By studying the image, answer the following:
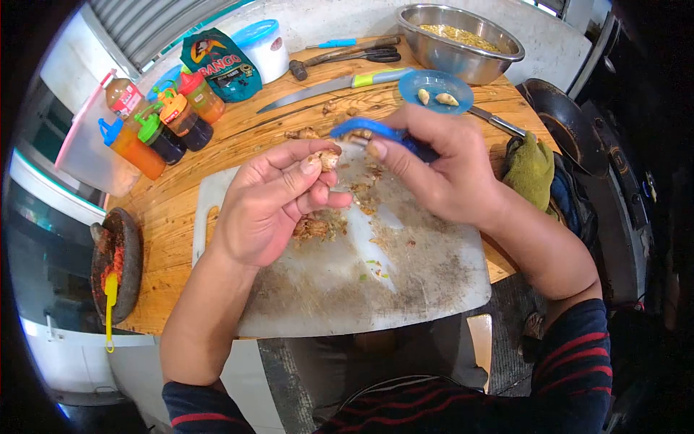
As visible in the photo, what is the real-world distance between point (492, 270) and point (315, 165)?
0.24 metres

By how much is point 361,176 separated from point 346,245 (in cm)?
9.0

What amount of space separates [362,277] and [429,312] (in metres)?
0.09

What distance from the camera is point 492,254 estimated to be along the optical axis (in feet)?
0.78

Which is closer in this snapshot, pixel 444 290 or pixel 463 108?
pixel 444 290

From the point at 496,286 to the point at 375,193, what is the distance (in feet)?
3.60

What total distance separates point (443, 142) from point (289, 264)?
0.21 m

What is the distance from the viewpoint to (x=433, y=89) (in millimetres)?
326

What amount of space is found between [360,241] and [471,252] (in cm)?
13.4

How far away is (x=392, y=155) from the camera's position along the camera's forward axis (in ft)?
0.51

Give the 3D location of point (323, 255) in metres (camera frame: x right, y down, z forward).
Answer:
(-0.028, 0.039, 0.253)

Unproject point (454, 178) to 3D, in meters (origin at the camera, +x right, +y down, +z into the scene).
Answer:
(0.075, -0.031, 0.143)

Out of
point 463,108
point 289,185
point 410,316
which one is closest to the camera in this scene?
point 289,185

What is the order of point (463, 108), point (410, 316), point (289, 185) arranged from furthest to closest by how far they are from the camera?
1. point (463, 108)
2. point (410, 316)
3. point (289, 185)

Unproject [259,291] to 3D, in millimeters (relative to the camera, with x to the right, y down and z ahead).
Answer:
(-108, 84, 247)

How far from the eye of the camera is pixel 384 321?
8.75 inches

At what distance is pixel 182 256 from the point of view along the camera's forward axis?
280 millimetres

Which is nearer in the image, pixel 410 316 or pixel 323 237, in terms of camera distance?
pixel 410 316

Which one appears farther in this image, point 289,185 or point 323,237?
point 323,237

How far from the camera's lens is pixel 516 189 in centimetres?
23.0

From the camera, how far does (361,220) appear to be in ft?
0.86

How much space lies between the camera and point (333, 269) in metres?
0.25

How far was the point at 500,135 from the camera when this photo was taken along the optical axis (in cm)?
28.9
